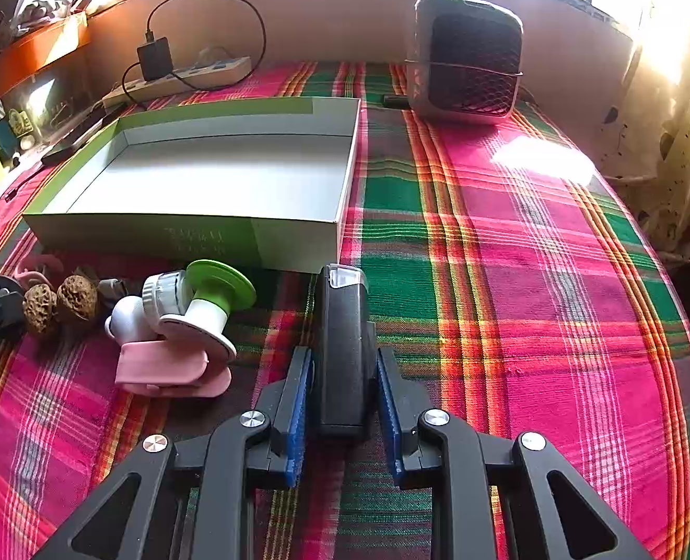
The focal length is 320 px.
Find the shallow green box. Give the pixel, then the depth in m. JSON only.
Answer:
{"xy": [216, 240], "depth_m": 0.142}

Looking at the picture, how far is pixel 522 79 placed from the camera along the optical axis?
41.3 cm

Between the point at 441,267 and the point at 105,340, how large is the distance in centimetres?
18.0

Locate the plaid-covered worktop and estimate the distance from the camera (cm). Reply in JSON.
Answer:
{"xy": [524, 292], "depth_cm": 15.3}

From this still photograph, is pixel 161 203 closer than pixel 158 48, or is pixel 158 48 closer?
pixel 161 203

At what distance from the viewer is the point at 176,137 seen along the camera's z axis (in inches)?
9.84

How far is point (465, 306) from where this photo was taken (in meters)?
0.149

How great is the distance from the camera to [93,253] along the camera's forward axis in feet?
0.542

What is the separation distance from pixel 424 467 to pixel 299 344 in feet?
0.271

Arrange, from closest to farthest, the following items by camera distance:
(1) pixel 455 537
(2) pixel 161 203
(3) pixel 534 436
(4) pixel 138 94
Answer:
(1) pixel 455 537, (3) pixel 534 436, (2) pixel 161 203, (4) pixel 138 94

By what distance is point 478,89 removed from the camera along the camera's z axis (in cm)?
24.4

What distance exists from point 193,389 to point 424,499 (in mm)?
97

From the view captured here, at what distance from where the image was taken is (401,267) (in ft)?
0.532

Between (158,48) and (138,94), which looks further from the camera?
(138,94)

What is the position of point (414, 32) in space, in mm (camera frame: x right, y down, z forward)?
(64, -224, 222)

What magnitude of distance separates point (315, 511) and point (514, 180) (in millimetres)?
252

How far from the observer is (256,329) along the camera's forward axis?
139mm

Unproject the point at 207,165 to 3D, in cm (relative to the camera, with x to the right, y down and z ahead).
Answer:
(-10.6, -8.8, 22.1)

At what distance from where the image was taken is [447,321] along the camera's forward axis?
14.3cm
